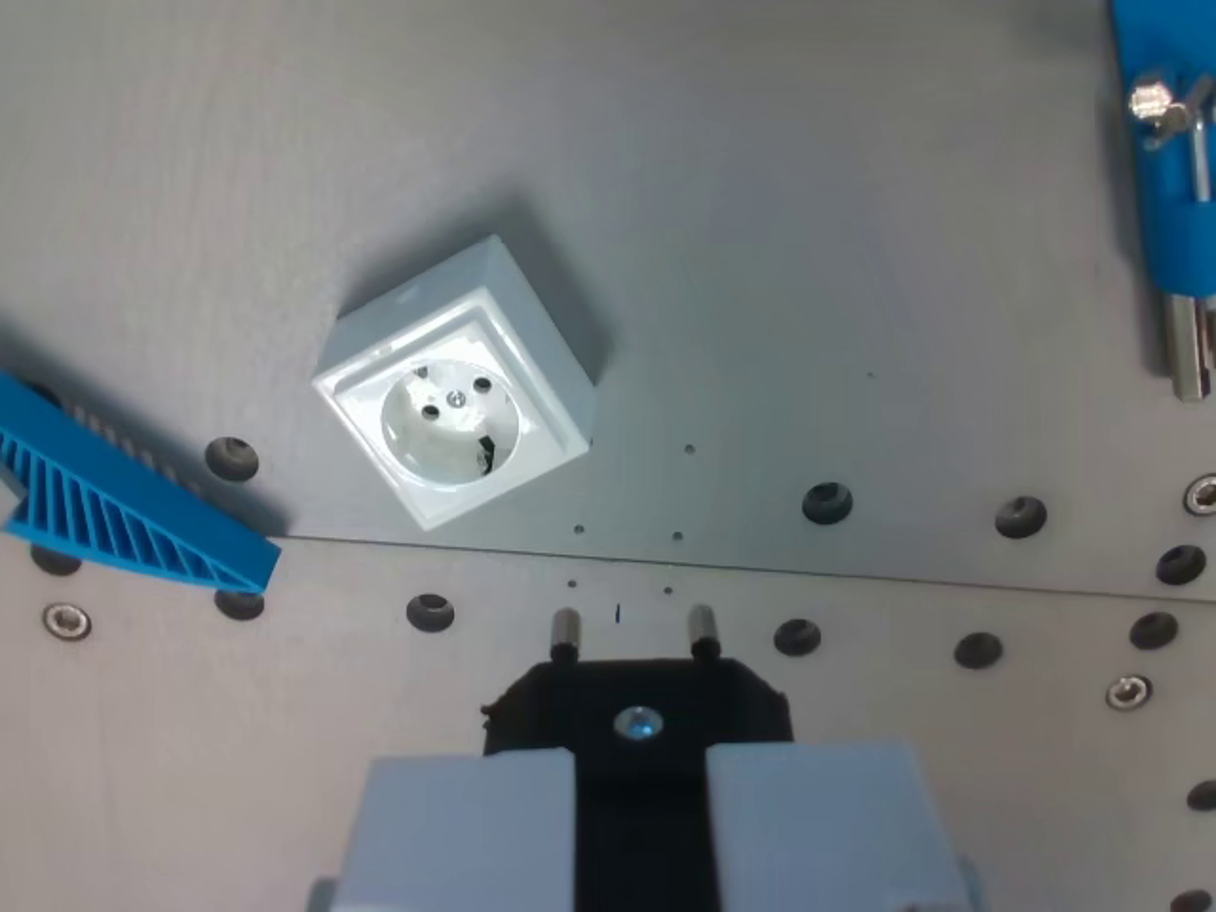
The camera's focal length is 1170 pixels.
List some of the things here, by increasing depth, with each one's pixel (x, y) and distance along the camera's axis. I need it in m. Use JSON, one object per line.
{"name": "white power socket", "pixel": [456, 380], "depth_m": 0.351}
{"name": "blue plastic holder", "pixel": [86, 498], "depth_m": 0.372}

